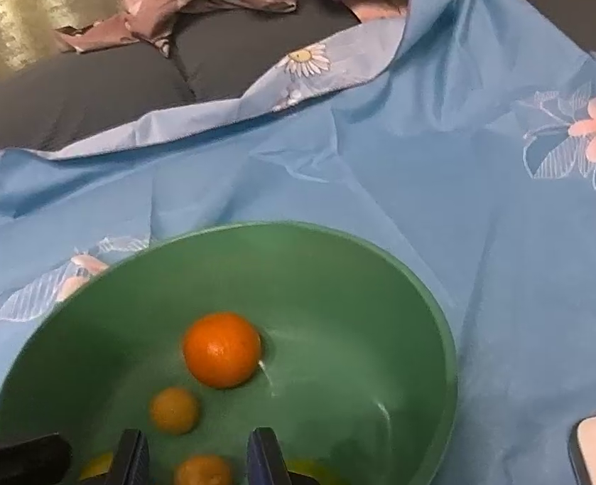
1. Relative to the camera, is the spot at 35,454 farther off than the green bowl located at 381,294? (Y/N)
N
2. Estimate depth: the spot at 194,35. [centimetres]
Approximately 59.0 centimetres.
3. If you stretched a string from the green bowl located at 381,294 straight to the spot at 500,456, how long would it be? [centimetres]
10.5 centimetres or so.
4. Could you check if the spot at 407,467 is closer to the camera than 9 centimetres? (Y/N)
N
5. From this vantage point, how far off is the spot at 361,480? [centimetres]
Around 18.3 centimetres.
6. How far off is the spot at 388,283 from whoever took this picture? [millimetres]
That's 207 millimetres.
